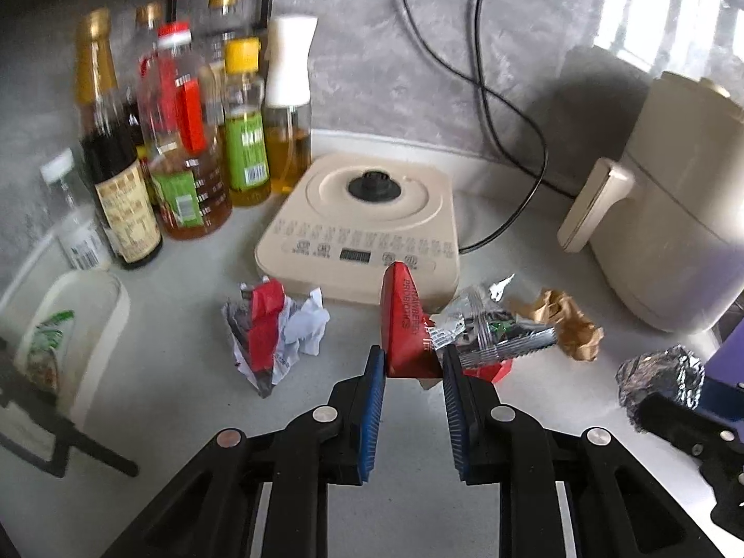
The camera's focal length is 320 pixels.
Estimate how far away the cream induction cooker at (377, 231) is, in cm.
29.6
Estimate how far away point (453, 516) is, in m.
0.147
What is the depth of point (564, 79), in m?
0.308
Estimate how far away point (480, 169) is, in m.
0.396
